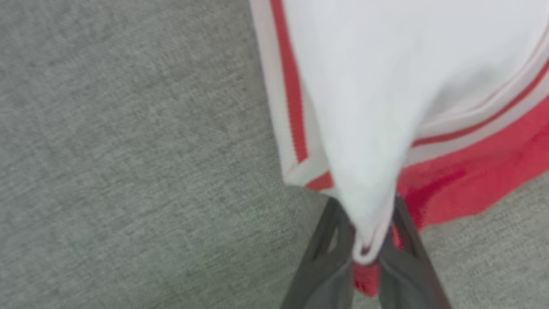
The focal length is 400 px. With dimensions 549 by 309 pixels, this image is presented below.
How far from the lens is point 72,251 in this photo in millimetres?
114

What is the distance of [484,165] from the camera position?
0.327 feet

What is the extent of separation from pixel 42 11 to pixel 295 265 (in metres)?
0.089

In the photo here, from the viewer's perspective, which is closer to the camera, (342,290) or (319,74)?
(342,290)

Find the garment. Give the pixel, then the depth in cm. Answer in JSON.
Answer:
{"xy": [401, 19], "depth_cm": 9.6}

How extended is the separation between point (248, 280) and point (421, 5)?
0.281 feet

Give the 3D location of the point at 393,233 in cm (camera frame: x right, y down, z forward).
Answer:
(2.8, 1.9, 8.9)

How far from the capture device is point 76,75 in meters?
0.107

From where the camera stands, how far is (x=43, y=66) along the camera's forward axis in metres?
0.108

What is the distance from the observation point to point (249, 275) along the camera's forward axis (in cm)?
11.0

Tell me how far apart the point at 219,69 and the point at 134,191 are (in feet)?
0.126

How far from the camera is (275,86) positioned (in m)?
0.102

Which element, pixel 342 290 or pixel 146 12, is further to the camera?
pixel 146 12

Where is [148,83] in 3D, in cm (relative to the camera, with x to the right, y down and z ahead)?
(-3.0, -1.8, 10.6)

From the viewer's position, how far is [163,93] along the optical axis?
0.347ft

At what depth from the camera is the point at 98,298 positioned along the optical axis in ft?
0.378

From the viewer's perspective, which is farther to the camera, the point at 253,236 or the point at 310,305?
the point at 253,236
